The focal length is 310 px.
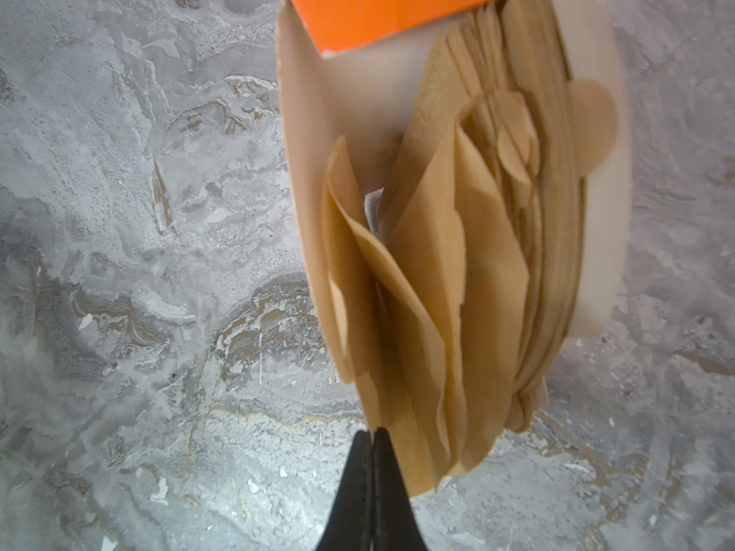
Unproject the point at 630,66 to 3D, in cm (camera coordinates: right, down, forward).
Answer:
(13.5, -10.0, 15.4)

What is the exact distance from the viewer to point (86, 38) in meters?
0.255

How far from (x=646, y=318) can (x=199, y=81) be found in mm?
300

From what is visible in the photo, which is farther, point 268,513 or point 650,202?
point 268,513

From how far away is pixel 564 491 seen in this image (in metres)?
0.138

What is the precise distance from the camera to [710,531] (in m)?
0.125

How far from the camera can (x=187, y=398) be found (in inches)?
7.40

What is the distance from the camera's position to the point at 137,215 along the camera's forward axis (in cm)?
21.6

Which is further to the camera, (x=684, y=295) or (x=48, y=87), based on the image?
(x=48, y=87)

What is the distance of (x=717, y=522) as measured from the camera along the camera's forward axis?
0.409ft

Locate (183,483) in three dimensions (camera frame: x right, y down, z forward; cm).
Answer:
(-10.6, 11.3, 18.1)

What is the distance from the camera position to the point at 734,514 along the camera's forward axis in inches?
4.87

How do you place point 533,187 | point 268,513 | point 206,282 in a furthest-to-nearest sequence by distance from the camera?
1. point 206,282
2. point 268,513
3. point 533,187

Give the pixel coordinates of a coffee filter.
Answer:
(408,295)

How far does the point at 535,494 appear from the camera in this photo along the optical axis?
0.140 metres

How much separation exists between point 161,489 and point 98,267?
0.145 meters

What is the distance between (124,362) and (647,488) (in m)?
0.288

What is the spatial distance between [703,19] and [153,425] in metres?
0.363
